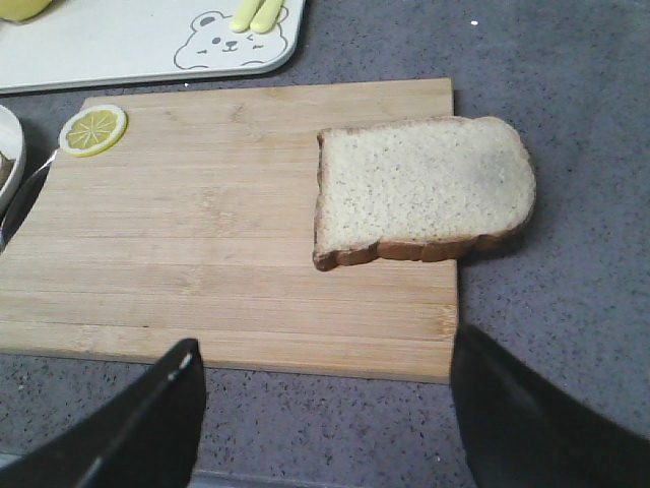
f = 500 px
> The cutting board at pixel (x=170, y=236): still ahead of the fingertips after they advance 60 cm in the direction they face? Reply YES or NO.
NO
> How far is the fingertip position from the bread at pixel (x=432, y=188)?
22.1 cm
> Relative to where the hand is now, is the cutting board at pixel (x=170, y=236) left or right?
left
